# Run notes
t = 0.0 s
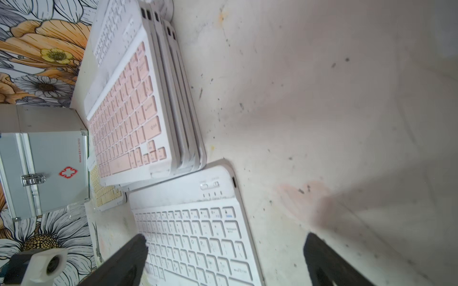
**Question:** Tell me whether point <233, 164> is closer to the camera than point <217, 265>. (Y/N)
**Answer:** Y.

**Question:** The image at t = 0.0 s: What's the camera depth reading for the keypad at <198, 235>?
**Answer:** 188 millimeters.

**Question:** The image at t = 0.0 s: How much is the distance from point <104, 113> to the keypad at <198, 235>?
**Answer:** 209 millimeters.

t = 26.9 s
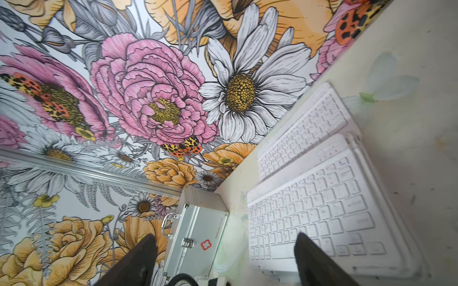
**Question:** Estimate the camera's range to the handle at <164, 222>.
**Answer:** 769 millimeters.

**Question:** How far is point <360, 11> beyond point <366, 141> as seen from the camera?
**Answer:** 55 millimeters.

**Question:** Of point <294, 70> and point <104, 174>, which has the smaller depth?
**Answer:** Point <294, 70>.

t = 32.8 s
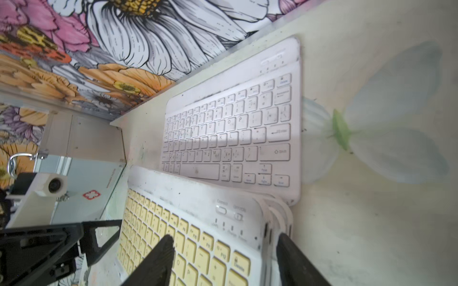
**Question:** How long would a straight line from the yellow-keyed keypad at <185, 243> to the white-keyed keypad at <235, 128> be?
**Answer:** 125 millimeters.

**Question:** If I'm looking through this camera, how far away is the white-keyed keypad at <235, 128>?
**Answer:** 194 millimeters.

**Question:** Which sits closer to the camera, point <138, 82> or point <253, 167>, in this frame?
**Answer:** Point <253, 167>.

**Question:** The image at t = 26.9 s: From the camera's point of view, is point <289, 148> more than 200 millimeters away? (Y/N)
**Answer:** Y.

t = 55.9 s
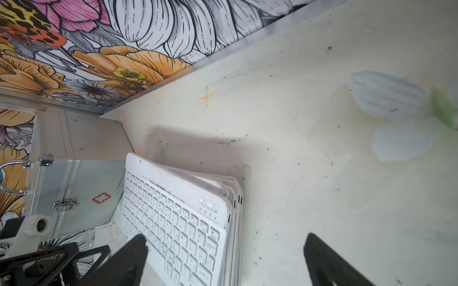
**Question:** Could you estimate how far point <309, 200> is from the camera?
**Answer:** 177 millimeters.

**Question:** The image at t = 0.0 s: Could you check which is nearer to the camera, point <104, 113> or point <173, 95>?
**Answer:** Point <173, 95>.

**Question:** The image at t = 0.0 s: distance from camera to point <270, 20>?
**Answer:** 110 millimeters.

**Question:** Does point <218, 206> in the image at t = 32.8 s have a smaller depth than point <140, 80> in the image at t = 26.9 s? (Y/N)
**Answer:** Y.

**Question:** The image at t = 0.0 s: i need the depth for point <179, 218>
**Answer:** 208 millimeters.

